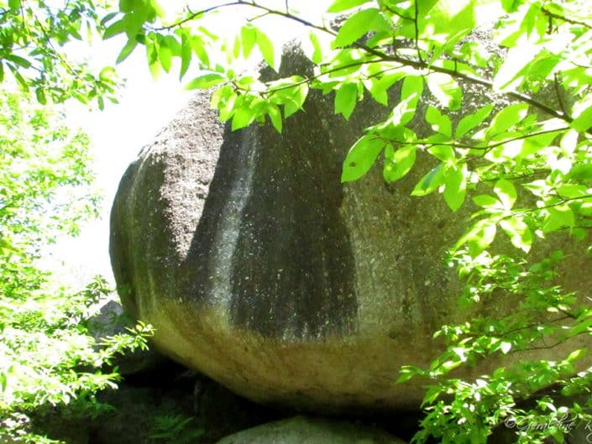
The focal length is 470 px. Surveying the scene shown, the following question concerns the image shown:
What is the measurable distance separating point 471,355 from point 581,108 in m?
1.58

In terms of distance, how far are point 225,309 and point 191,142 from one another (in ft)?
6.91

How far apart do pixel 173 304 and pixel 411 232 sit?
2.59m

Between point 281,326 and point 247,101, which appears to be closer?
point 247,101

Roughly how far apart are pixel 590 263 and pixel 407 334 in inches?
65.2

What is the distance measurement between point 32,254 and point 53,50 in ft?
13.2

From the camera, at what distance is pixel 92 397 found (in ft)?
16.6

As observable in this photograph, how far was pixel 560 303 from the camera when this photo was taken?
2.29m

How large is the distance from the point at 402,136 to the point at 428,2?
392 millimetres

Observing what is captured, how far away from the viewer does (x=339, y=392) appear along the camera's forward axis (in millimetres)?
4984

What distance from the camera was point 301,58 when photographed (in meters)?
4.97

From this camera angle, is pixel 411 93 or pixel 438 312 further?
pixel 438 312

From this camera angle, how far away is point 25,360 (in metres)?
3.49

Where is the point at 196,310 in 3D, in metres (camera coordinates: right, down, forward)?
(-1.04, 0.93, 4.93)

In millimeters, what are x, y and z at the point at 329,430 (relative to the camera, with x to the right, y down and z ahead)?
(371, 2308, 5234)

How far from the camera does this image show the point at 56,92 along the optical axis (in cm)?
304

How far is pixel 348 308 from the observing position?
448cm

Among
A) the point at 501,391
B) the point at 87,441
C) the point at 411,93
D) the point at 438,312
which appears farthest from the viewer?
the point at 87,441

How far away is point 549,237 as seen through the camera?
4047mm

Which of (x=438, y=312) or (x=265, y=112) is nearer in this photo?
(x=265, y=112)

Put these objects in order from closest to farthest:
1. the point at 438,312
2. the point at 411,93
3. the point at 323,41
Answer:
the point at 411,93 → the point at 323,41 → the point at 438,312

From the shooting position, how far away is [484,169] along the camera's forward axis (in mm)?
1762

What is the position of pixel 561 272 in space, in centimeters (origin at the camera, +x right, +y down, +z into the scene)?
(225, 43, 402)
